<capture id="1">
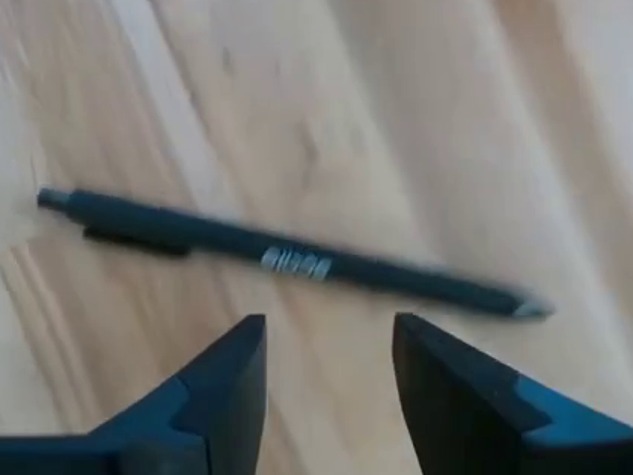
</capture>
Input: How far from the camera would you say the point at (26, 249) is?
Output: 5.4 in
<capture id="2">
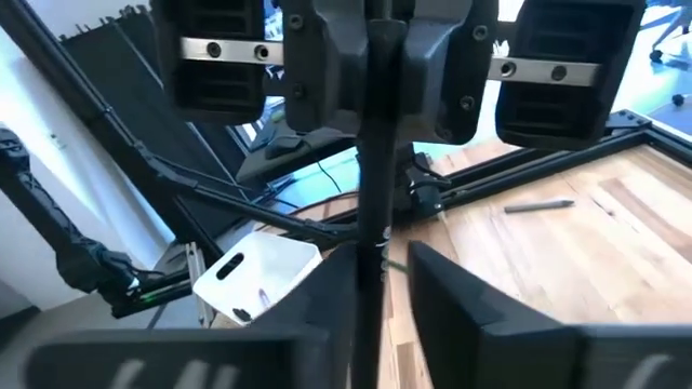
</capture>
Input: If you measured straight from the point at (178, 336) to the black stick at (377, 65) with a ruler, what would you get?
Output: 3.1 in
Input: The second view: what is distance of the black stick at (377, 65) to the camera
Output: 3.6 in
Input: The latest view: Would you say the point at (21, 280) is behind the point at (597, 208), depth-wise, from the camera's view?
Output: Yes
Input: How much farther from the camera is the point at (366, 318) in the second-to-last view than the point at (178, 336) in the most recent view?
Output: 4.3 in
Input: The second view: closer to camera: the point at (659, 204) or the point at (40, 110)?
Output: The point at (659, 204)
